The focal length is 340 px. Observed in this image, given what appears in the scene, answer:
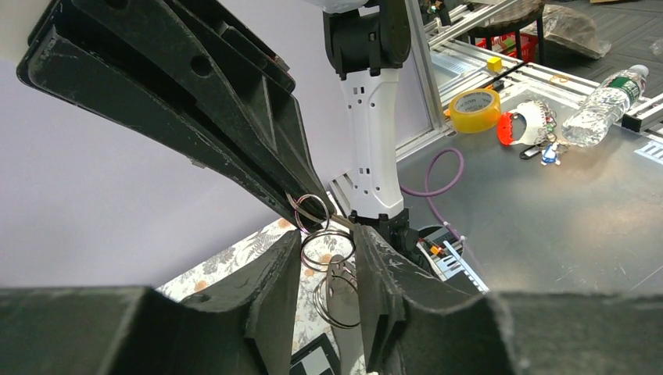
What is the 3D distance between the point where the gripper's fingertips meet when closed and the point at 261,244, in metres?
0.64

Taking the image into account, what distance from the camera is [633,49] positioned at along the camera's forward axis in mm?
1927

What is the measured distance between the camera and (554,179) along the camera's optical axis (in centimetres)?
57.3

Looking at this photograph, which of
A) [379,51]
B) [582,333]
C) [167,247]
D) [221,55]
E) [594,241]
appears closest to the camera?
[582,333]

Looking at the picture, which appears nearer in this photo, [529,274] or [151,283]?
[529,274]

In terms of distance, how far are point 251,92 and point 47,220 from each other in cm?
73.3

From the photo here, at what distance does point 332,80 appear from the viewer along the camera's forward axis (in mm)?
693

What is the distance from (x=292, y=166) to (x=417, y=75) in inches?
25.80

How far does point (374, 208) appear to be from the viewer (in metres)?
0.45

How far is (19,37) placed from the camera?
0.412 ft

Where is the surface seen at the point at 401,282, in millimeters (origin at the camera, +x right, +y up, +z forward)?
(17, -22, 83)

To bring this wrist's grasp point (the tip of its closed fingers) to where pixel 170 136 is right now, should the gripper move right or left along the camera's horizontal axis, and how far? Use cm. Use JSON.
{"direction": "left", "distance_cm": 6.5}

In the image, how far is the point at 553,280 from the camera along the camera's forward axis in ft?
1.51

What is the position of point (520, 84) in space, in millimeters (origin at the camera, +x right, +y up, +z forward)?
(445, 253, 792)

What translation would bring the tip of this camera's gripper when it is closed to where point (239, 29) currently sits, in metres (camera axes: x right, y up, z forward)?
(-0.044, 0.099, 0.016)

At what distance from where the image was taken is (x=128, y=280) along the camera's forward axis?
0.79m

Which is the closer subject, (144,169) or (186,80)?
(186,80)

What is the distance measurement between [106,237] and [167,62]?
74.5cm

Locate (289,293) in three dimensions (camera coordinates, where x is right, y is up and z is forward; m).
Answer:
(-0.012, -0.029, 0.095)

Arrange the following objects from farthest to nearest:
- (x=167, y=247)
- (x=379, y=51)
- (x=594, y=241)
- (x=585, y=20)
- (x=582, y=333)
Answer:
(x=585, y=20) > (x=167, y=247) > (x=594, y=241) > (x=379, y=51) > (x=582, y=333)

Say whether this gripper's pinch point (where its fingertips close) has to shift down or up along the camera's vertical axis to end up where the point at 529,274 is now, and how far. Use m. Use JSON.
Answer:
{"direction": "down", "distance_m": 0.101}

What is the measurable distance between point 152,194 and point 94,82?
650mm

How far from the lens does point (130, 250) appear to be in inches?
29.61

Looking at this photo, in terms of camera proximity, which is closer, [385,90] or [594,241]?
[385,90]

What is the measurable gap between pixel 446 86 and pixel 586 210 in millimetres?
519

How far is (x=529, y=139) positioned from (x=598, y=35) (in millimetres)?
2207

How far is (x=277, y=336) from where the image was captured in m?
0.08
